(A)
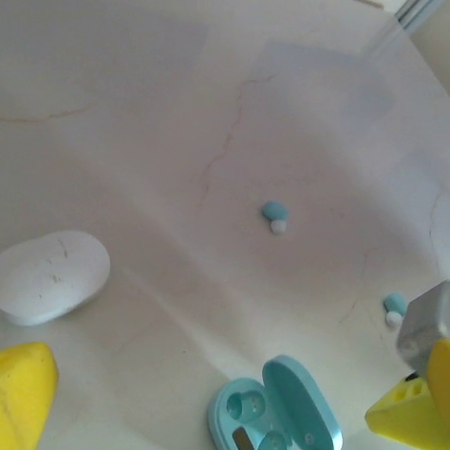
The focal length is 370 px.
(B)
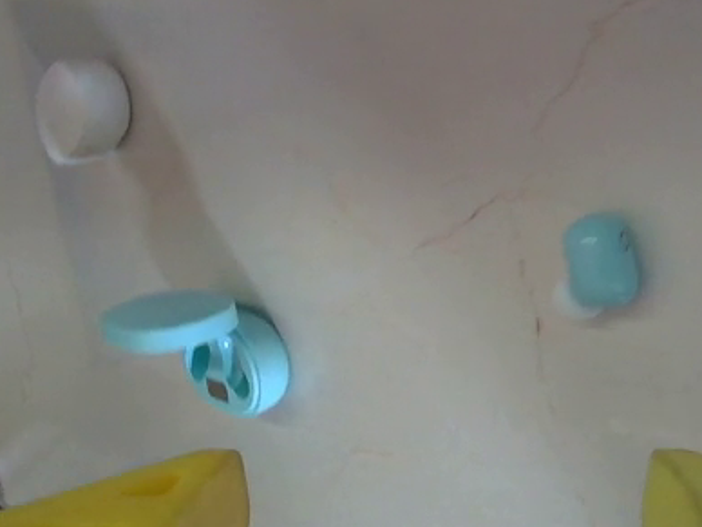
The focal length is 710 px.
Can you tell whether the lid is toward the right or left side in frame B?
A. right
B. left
B. left
